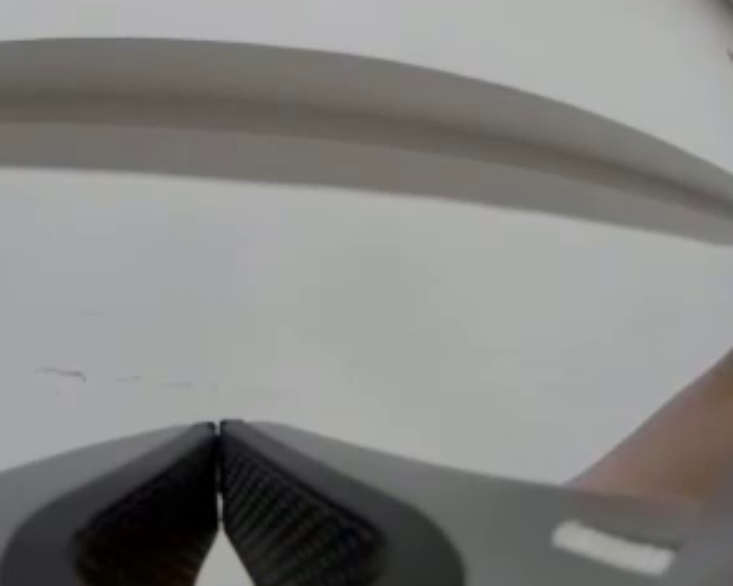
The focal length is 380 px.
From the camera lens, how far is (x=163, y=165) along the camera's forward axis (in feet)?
1.75

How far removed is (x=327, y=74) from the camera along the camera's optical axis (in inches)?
21.80

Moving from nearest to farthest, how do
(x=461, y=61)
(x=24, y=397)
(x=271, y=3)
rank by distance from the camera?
(x=24, y=397) → (x=271, y=3) → (x=461, y=61)

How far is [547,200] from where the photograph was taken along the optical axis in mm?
858

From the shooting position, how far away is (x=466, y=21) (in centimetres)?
64.0

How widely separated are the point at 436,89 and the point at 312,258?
14.00 inches

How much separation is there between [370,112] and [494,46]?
26.2 centimetres

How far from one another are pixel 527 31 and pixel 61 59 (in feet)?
2.86

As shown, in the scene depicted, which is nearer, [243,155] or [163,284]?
[163,284]

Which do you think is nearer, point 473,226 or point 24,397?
point 24,397

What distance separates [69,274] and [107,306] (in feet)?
0.27

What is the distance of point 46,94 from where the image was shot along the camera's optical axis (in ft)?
1.46

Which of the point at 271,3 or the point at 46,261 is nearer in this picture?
the point at 46,261

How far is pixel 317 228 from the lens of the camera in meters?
0.63

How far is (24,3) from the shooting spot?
0.32m

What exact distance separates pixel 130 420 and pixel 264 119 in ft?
1.81

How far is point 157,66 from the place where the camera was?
1.500ft

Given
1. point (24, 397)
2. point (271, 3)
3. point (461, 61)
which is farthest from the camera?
point (461, 61)

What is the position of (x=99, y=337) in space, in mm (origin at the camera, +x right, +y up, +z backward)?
(-380, -78, -467)

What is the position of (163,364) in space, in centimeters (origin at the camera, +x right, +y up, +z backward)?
(-28.7, -11.5, -50.4)

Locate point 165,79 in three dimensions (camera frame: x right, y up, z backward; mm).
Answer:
(-299, 348, -491)

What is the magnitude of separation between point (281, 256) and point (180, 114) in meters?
0.31

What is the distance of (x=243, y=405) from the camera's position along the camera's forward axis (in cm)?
54.8
